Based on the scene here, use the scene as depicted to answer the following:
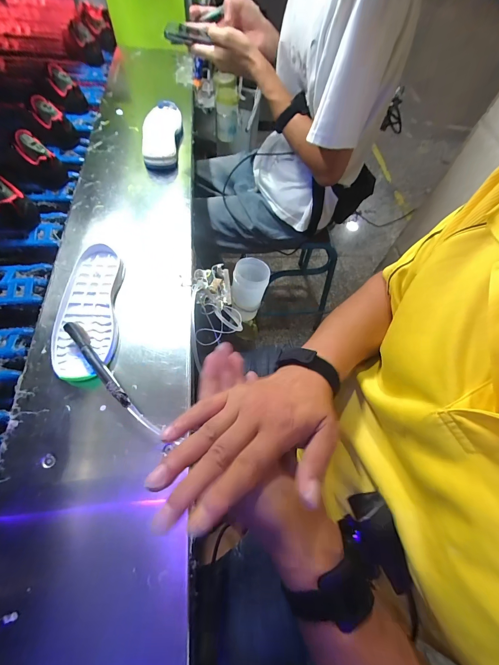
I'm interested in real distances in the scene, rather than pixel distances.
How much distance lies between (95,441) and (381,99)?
727 mm

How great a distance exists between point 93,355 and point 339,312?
34.0cm

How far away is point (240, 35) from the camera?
0.513 meters

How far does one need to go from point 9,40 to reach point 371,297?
1350mm

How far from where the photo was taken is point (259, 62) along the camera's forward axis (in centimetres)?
53.8

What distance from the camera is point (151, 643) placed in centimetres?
38.8

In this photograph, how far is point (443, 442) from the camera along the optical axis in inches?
8.18

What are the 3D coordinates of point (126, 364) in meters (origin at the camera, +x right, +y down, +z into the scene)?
(-0.183, 0.047, 0.435)

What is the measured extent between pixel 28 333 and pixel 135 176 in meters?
0.389

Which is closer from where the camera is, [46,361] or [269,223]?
[46,361]

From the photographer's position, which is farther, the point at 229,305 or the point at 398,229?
the point at 398,229

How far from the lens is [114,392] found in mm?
385

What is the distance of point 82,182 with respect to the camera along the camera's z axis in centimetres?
61.5

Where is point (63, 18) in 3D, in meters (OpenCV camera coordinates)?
(-0.648, -1.093, 1.011)

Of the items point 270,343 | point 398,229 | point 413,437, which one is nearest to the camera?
point 413,437

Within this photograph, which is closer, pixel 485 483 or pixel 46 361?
pixel 485 483

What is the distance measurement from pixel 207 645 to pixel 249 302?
1.720 feet

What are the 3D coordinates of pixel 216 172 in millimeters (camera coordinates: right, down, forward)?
(-102, -503, 910)

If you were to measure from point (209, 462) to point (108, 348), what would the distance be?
312mm

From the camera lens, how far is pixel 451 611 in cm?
18.1

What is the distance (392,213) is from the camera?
177.2cm

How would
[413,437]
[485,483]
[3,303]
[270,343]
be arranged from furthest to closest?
[270,343]
[3,303]
[413,437]
[485,483]

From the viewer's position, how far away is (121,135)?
69.9cm
